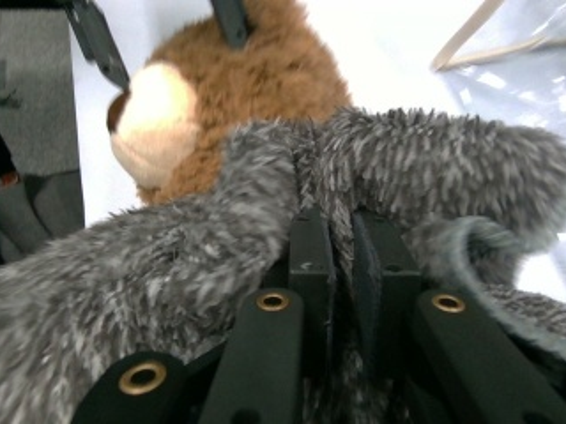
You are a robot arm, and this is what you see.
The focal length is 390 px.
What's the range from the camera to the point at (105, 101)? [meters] 0.307 m
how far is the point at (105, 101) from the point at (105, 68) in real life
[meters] 0.151 m
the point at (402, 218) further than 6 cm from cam Yep
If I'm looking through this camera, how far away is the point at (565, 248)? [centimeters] 24.2 cm
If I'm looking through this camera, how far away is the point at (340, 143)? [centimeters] 11.0 cm
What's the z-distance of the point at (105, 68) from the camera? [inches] 6.7 in
